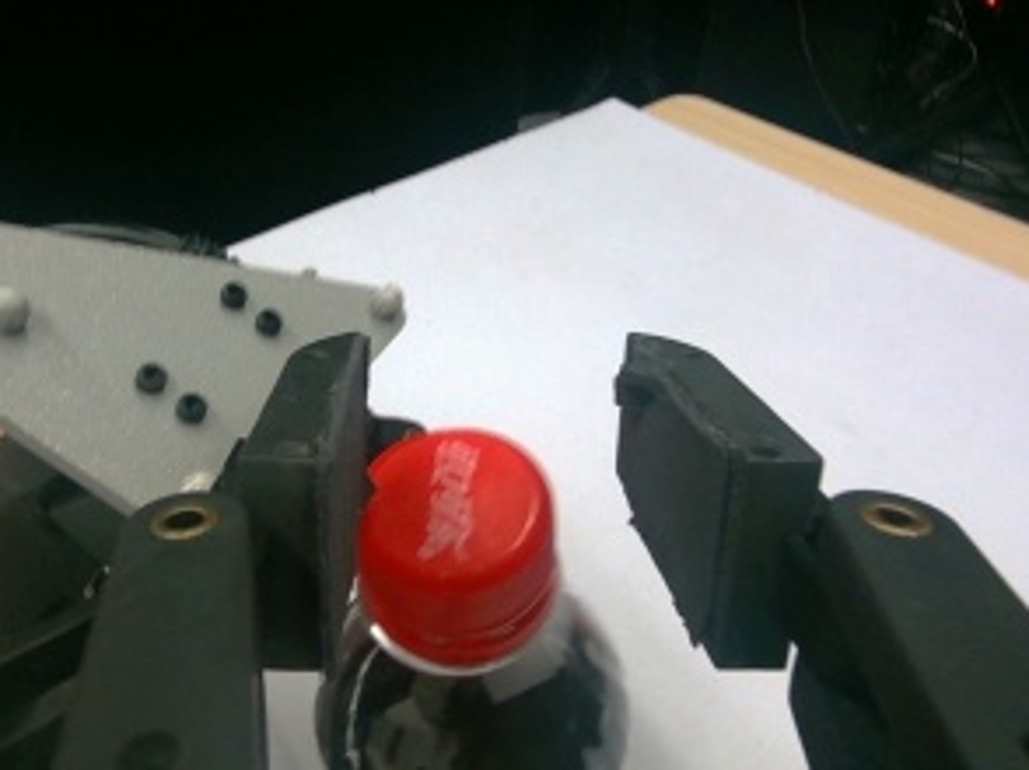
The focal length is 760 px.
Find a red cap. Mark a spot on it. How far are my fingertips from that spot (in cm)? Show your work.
Where the fingertips would meet: pixel (488, 407), depth ≈ 11.2 cm
Red cap: pixel (460, 572), depth ≈ 10.7 cm
Ahead = object depth − fingertip depth = 10.7 − 11.2 = -0.5 cm
Right of the fingertips ≈ -0.4 cm
Down from the fingertips ≈ 2.3 cm
Distance = √(ahead² + right² + down²) = √((-0.5)² + (-0.4)² + 2.3²) = 2.4 cm
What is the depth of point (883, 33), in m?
1.28
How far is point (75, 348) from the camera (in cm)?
10.4
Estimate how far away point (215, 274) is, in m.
0.12
